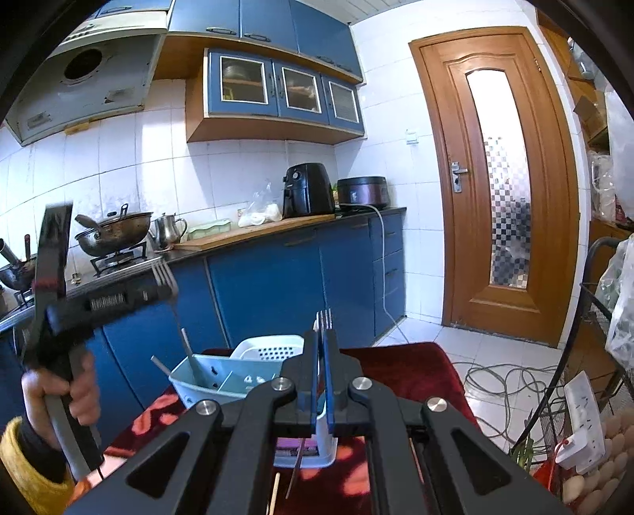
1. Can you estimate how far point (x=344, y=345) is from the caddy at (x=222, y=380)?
~99.3cm
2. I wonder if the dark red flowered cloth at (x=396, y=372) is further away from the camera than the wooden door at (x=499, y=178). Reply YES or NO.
NO
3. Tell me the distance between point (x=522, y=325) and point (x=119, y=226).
Looks like 198.5cm.
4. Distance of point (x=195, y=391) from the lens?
The depth is 22.7cm.
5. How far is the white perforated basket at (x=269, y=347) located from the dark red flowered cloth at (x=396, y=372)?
It's about 24.1cm.
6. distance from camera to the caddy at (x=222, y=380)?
It's about 29.3cm away.
